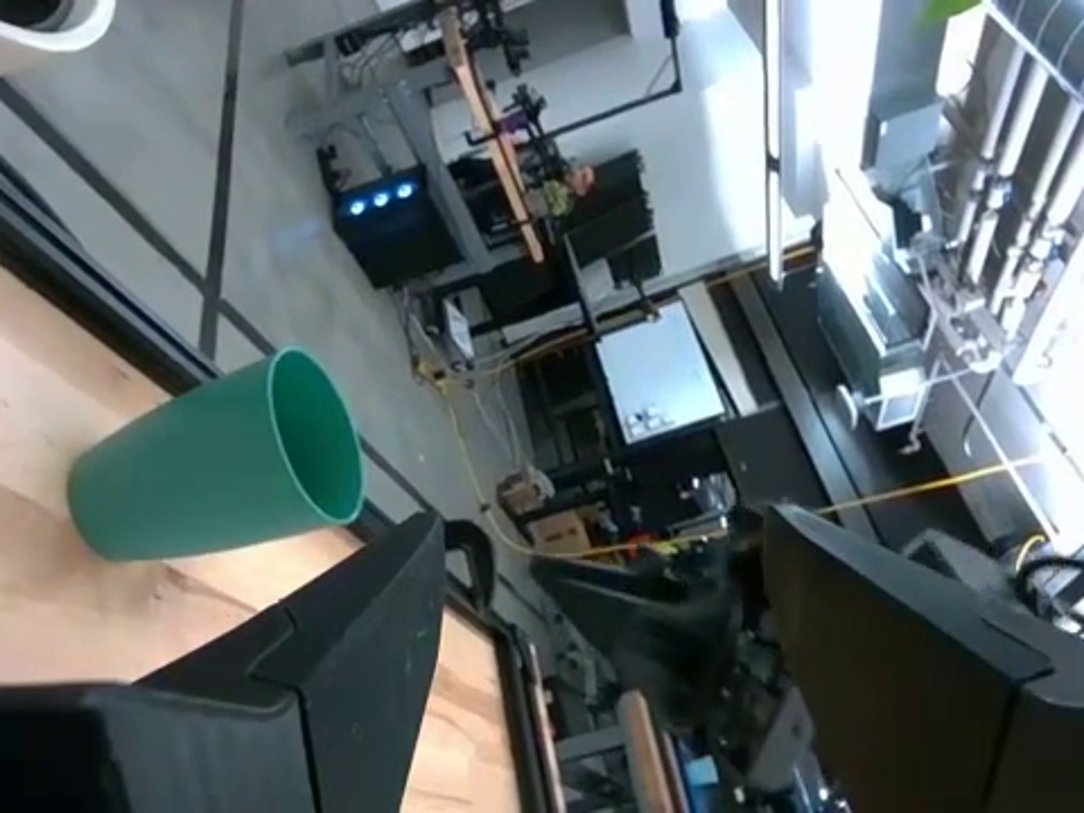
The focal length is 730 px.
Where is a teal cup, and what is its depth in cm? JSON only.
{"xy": [229, 473], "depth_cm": 28.2}
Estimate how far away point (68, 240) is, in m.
0.319
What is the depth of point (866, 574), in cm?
8.0
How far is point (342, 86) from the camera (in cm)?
344.9
